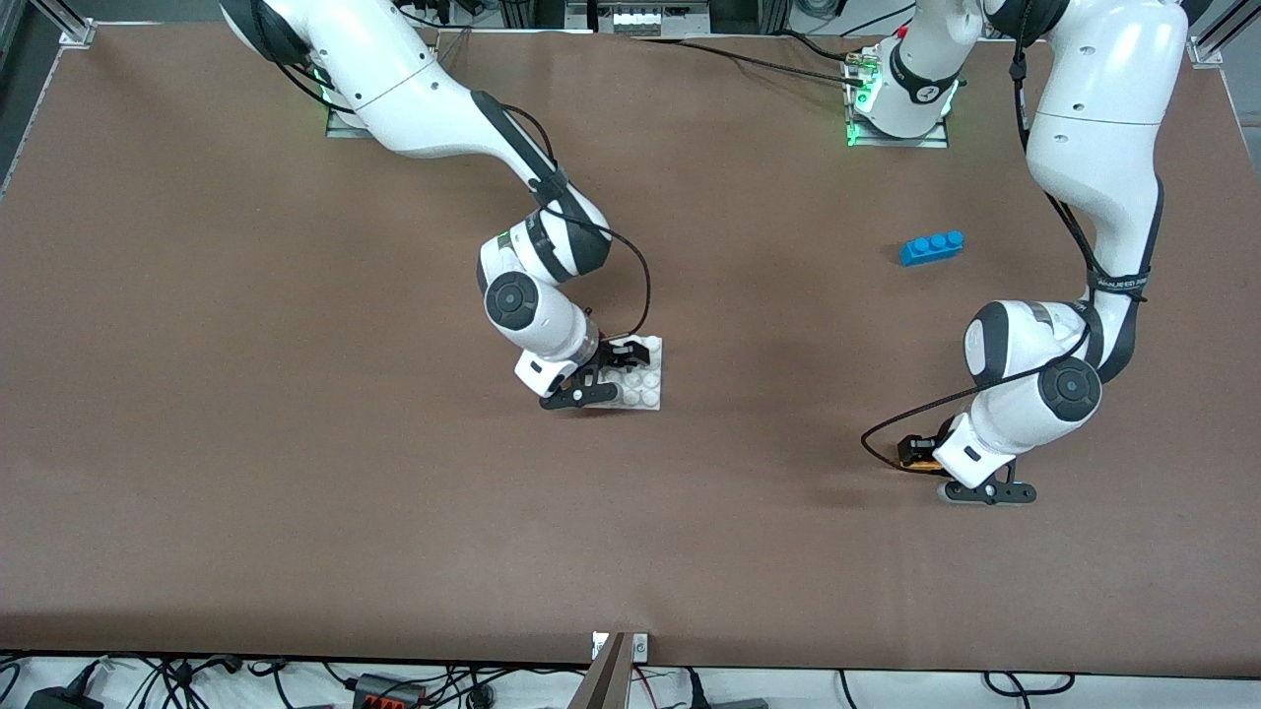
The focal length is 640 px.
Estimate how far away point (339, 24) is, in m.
0.652
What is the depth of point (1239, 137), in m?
1.264
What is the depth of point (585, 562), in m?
1.005
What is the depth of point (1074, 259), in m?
1.176
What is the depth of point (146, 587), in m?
0.990
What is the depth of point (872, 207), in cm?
120.9
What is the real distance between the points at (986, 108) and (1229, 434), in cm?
71.8
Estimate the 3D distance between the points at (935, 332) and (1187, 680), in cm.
62.8
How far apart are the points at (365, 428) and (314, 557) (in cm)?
21.2
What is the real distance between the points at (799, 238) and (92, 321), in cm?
127.9
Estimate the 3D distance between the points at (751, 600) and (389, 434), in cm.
64.2
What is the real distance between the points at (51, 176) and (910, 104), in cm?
164.2
